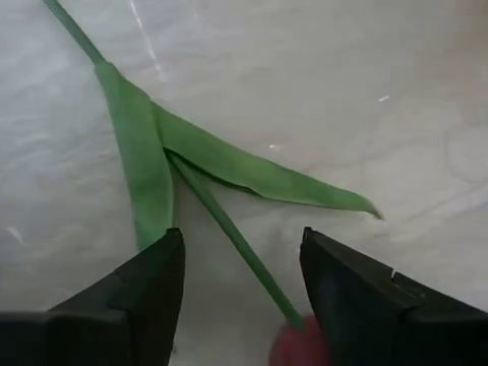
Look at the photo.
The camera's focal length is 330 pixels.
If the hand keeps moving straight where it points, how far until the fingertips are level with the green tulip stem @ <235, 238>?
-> 1.6 centimetres.
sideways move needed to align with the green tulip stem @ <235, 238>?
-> Left 0.2 centimetres.
